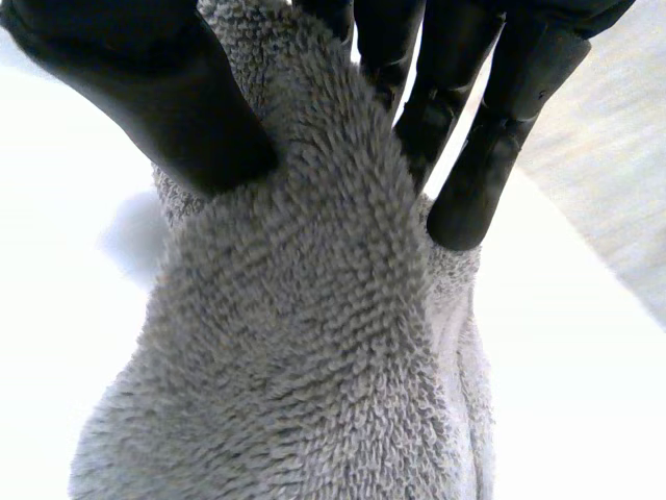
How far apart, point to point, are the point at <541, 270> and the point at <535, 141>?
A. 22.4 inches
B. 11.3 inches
B
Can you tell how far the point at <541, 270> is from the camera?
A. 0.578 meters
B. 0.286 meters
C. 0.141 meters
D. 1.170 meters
A
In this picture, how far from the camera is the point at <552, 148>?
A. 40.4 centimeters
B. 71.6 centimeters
B
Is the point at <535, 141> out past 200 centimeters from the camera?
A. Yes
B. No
B
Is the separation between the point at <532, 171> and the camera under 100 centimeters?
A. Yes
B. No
A
